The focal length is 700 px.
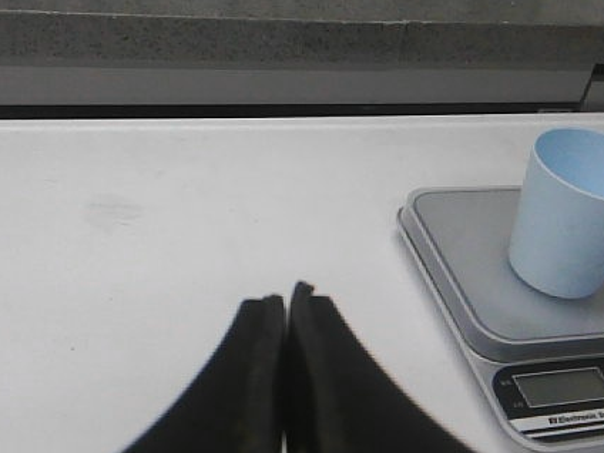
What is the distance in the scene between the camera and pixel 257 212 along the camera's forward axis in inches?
20.57

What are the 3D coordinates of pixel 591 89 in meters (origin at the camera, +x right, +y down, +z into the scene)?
(0.293, -0.139, 0.710)

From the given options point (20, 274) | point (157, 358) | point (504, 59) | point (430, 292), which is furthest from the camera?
point (504, 59)

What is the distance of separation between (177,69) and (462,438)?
1.241 feet

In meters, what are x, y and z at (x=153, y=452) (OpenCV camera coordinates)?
(-0.015, 0.023, 0.073)

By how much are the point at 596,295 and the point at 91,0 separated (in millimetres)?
433

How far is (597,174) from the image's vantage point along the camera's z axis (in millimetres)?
438

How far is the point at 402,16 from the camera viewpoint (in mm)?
605

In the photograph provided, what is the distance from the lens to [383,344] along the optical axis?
1.430 feet

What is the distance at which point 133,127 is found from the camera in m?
0.594

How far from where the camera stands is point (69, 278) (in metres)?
0.446

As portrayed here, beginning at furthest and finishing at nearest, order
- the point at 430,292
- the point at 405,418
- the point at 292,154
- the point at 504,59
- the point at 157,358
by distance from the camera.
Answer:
the point at 504,59
the point at 292,154
the point at 430,292
the point at 157,358
the point at 405,418

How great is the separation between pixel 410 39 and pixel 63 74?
0.299 metres

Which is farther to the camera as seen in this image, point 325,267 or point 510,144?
point 510,144

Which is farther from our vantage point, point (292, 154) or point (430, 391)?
point (292, 154)

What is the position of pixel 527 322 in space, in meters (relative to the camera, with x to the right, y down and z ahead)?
(0.131, 0.055, 0.415)

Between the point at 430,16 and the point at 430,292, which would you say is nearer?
the point at 430,292

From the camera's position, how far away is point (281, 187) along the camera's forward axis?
0.552 metres

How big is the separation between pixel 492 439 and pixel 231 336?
31.9cm

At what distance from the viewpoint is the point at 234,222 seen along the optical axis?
510 mm

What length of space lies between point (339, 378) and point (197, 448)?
0.024 metres

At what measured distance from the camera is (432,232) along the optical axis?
471 mm

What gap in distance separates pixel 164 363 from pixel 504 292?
20.7 centimetres
